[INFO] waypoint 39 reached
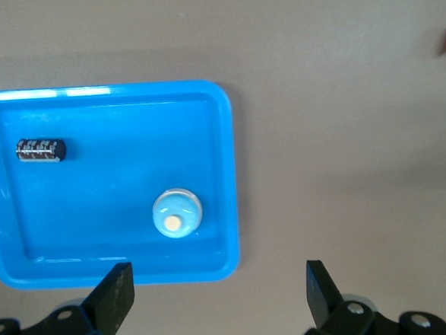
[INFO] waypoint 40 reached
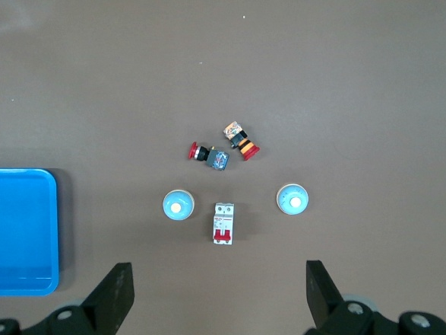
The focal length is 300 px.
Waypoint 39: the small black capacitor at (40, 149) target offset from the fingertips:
22.9cm to the left / 4.9cm up / 20.1cm forward
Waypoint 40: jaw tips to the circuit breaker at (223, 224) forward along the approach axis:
38.0cm
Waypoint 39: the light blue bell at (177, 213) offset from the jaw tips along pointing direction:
20.1cm
